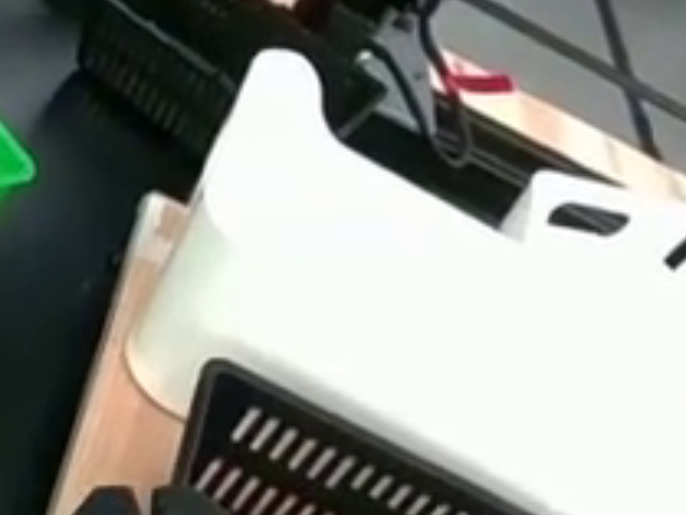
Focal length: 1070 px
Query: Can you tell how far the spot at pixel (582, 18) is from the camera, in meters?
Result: 4.032 m
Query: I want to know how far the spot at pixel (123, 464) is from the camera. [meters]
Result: 0.355 m
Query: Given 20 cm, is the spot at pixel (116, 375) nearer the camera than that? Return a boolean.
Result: False
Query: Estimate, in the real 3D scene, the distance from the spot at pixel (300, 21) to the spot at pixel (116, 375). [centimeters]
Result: 37.2 cm
